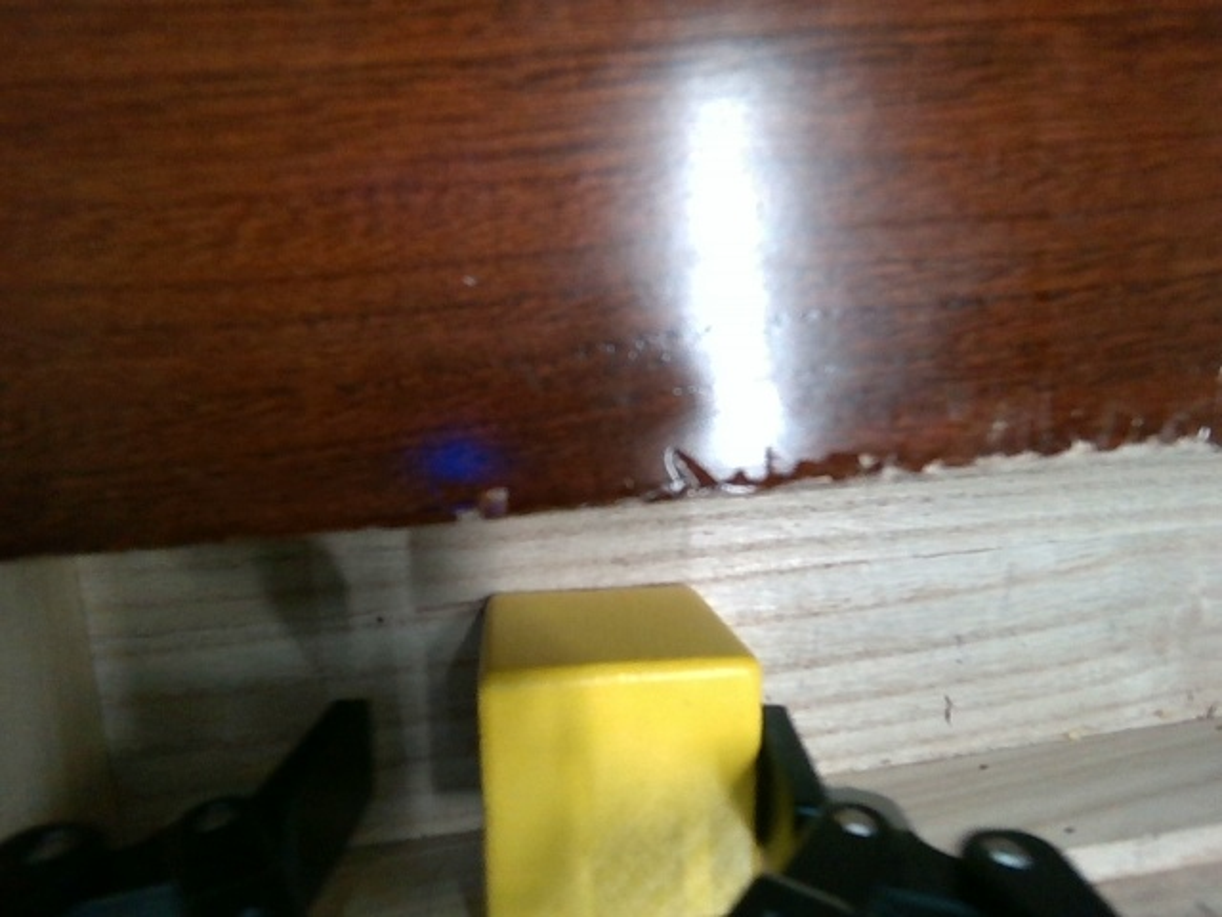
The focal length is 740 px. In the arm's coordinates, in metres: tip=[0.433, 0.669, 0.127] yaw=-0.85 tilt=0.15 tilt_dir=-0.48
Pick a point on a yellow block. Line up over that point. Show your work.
Yellow block: pixel (611, 755)
Where the gripper would land: (567, 730)
Offset right in the image: about 0.005 m
Offset up in the image: about 0.012 m (measured in the arm's xy plane; from this camera angle, the point appears below the landing spot)
Image right, in the arm's axes = (cos(yaw), sin(yaw)) = (cos(-0.85), sin(-0.85)) = (0.660, -0.751)
Image up, in the arm's axes = (-sin(yaw), cos(yaw)) = (0.751, 0.660)
Move = offset right * image right + offset up * image up = 0.005 * (0.660, -0.751) + 0.012 * (0.751, 0.660) = (0.012, 0.004) m
New position = tip + move = (0.433, 0.669) + (0.012, 0.004) = (0.445, 0.673) m
Length of the move = sqrt(0.012^2 + 0.004^2) = 0.013 m
Lined up to begin with (within 0.02 m)? 0.013 < 0.02, so yes
